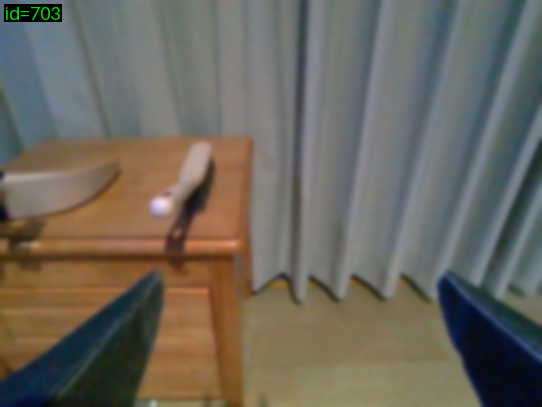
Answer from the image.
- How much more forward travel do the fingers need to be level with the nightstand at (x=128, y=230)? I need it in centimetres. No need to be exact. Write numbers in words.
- thirty-two centimetres
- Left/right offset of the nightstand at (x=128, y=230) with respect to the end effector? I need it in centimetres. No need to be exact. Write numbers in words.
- left by twenty-one centimetres
